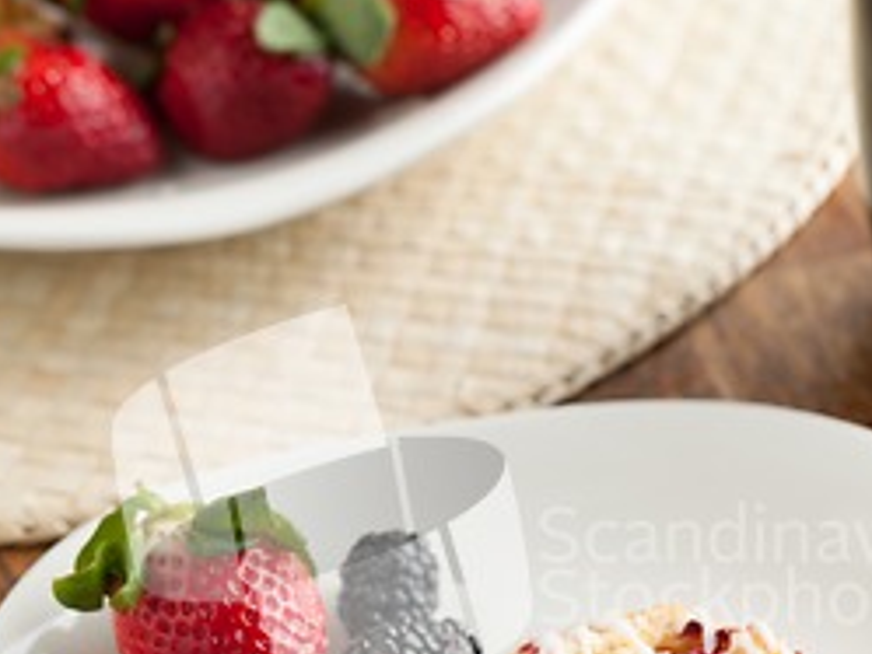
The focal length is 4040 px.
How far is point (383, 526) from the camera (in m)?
0.679
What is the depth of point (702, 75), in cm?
82.2
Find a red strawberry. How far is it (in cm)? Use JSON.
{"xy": [211, 613], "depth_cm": 65.4}
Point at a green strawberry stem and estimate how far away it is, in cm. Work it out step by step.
Pixel: (169, 519)
Opposite edges: (54, 582), (281, 515)
Span in pixels = √((281 − 54)² + (582 − 515)²) = 237 px
Real span ≈ 3.9 cm
Distance = focal length × real span ÷ span in pixels = 4040 × 3.9 ÷ 237 = 66.5 cm
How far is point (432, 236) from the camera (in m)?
0.789
